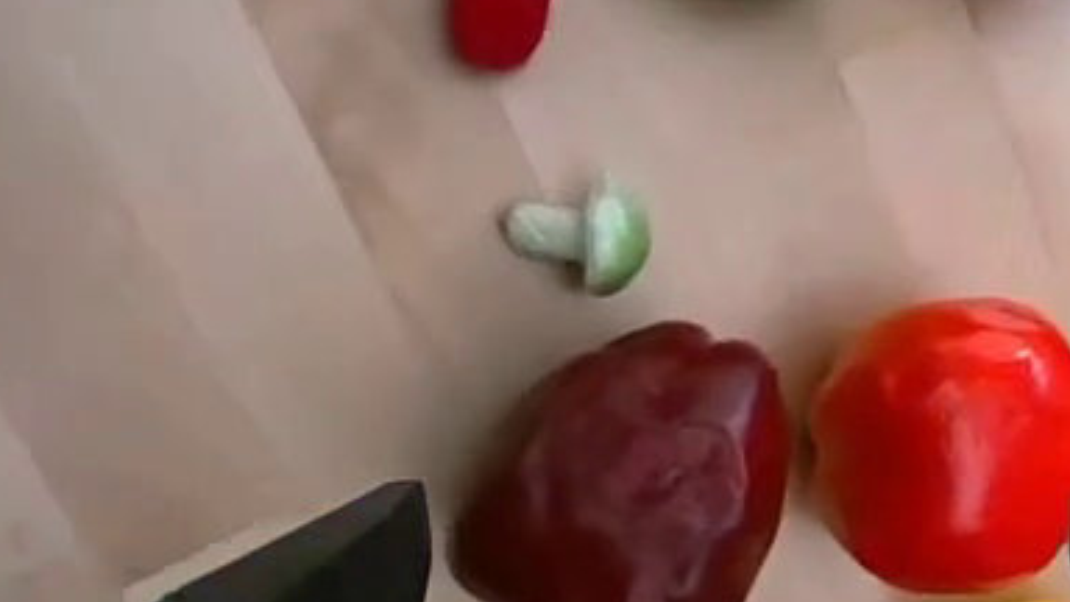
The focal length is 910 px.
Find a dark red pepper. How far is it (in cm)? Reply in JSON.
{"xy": [619, 503], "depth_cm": 19.1}
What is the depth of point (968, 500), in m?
0.226
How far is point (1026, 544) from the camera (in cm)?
23.7
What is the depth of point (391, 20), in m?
0.230
